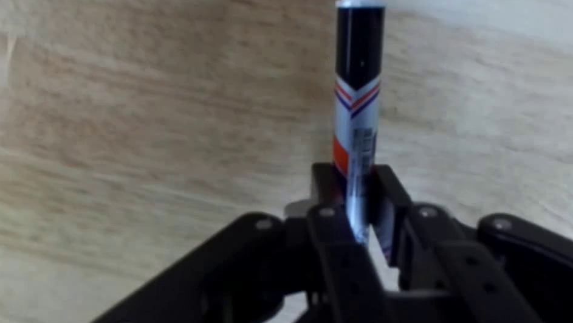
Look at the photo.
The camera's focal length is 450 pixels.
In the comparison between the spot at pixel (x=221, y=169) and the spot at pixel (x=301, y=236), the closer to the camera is the spot at pixel (x=301, y=236).
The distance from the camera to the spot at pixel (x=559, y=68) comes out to 20.5 cm.
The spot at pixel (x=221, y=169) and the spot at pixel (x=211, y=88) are 4.0 cm apart.
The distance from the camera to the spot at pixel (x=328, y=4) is 20.0 cm.
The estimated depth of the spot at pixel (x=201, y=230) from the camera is 22.6 cm.
